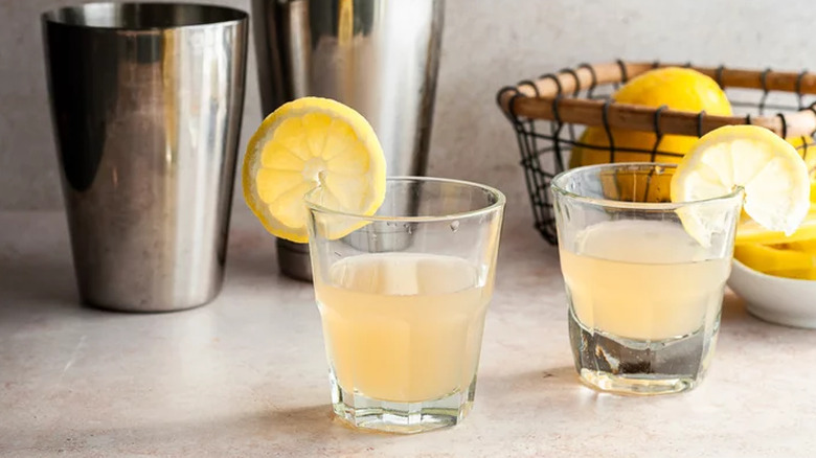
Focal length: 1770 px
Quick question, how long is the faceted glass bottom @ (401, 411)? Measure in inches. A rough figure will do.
2
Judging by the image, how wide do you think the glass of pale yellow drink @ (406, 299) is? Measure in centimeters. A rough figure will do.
7
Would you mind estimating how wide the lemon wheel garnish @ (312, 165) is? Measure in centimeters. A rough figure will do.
6
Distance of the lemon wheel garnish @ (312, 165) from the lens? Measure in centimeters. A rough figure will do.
74
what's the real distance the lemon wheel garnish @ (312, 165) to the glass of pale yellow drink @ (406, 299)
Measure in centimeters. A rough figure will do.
7
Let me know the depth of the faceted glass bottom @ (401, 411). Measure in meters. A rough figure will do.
0.73
